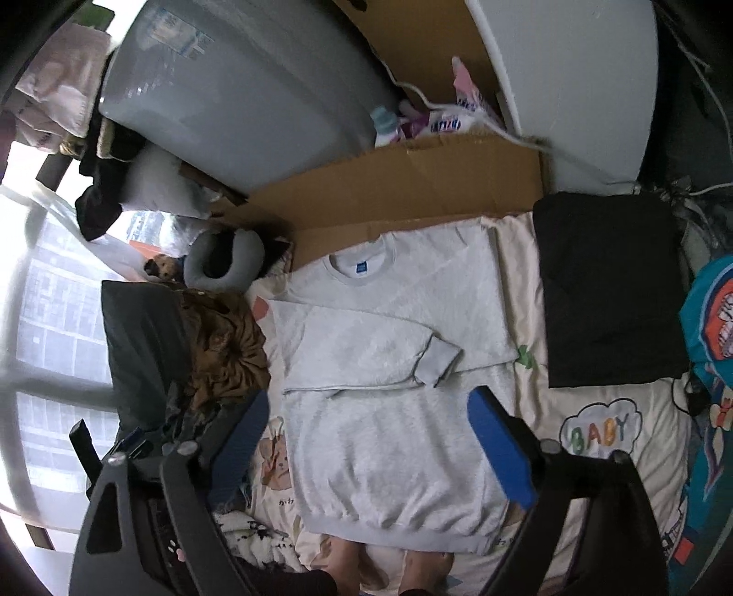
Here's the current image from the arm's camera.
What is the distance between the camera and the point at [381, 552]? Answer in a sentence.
The distance from the camera to the point at [381, 552] is 47.5 centimeters.
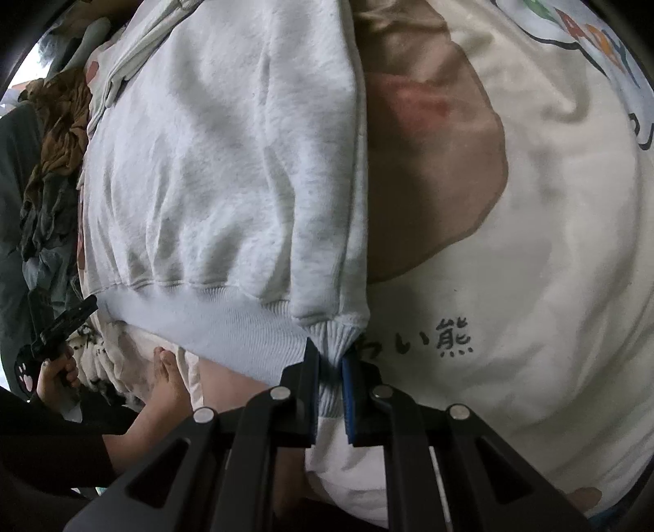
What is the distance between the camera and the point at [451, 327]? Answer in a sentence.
The distance from the camera to the point at [451, 327] is 11.1 centimeters.
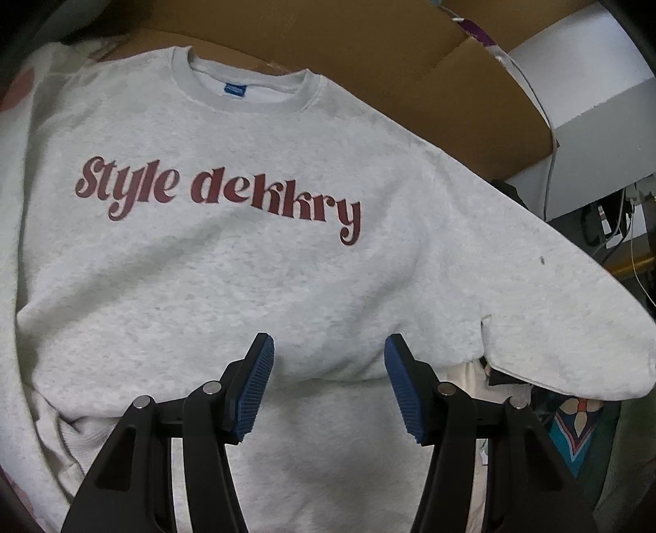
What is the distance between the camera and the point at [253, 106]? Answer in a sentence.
The distance from the camera to the point at [253, 106] is 23.3 centimeters.
